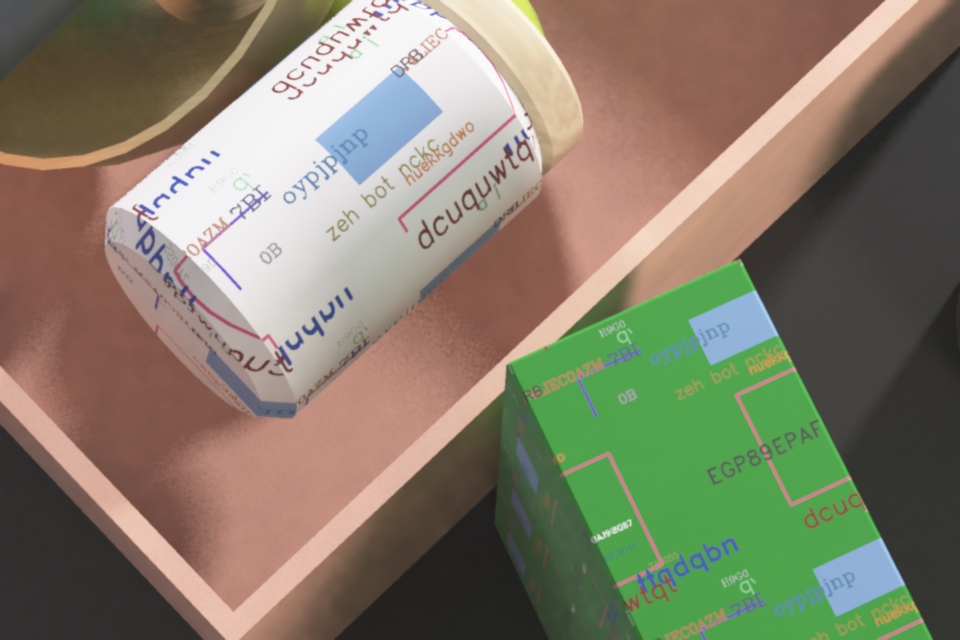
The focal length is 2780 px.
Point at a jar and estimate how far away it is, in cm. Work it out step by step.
Pixel: (341, 193)
Opposite edges: (165, 344), (526, 17)
Apparent size = √((526 - 165)² + (344 - 17)²) = 487 px
Actual size ≈ 12.6 cm
Distance from the camera = focal length · actual size / apparent size = 2780 · 12.6 / 487 = 71.9 cm
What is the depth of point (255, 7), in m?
0.794
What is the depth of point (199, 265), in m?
0.665
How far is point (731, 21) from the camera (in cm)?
83.8
